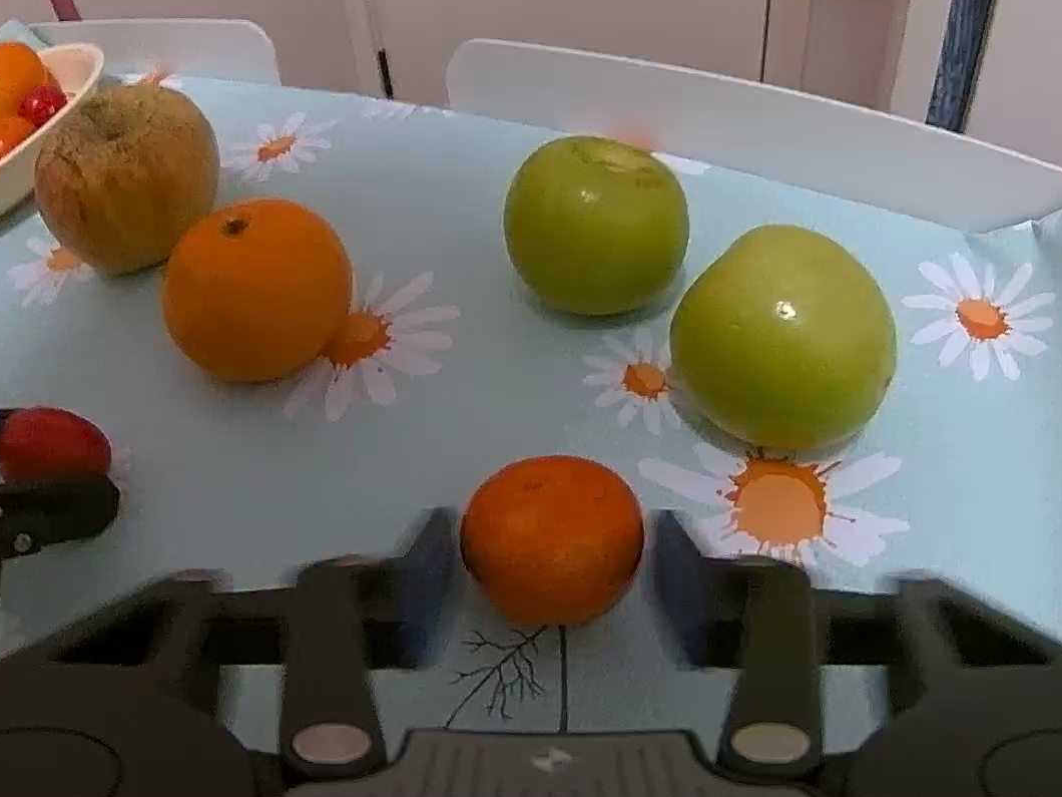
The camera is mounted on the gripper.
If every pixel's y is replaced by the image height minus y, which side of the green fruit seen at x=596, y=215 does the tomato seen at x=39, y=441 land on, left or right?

left

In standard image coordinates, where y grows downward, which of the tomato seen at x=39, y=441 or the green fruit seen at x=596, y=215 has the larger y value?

the tomato

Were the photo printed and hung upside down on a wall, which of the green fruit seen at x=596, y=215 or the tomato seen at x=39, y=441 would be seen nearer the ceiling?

the tomato

